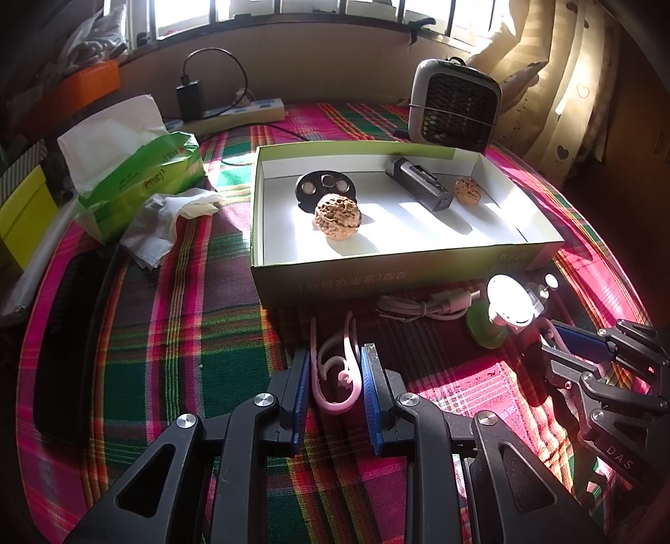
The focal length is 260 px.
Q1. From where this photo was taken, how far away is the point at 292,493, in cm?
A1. That's 8.6 cm.

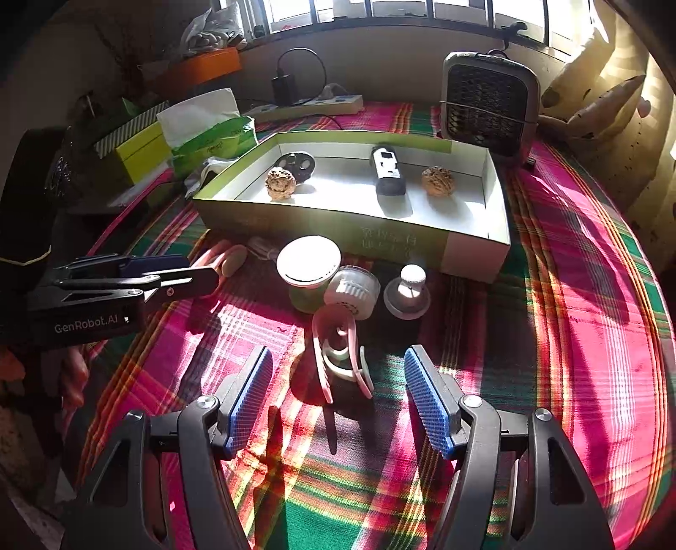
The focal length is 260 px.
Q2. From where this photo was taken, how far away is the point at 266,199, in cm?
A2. That's 23.2 cm.

